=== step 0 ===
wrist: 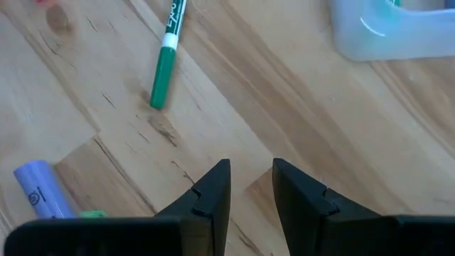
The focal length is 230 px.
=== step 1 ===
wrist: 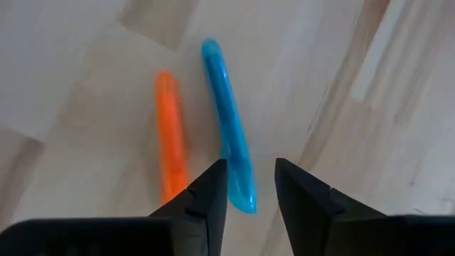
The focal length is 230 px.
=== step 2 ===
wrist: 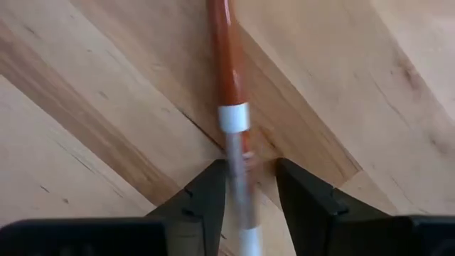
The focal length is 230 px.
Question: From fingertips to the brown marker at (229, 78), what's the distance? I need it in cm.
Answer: 4.5 cm

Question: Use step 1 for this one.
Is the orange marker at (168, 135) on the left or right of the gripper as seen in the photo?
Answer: Left

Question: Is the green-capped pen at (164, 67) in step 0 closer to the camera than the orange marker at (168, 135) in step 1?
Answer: No

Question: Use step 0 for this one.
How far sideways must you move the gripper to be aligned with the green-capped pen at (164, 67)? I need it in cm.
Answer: 6.0 cm left

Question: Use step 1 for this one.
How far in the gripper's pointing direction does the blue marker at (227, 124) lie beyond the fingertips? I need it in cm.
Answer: 1.0 cm

